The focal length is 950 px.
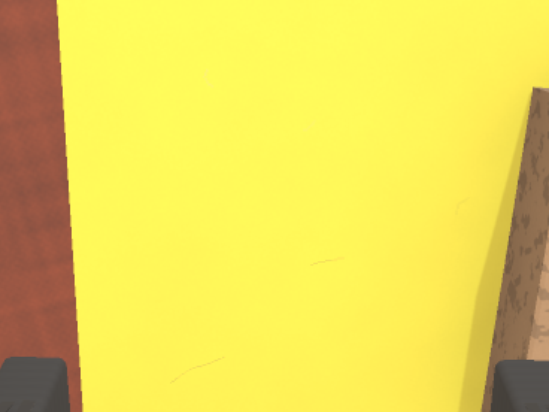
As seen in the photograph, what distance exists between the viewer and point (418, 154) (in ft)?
0.716

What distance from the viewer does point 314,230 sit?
0.220 meters

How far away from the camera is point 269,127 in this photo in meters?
0.214

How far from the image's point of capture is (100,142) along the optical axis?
0.211 metres

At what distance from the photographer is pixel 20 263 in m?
0.217
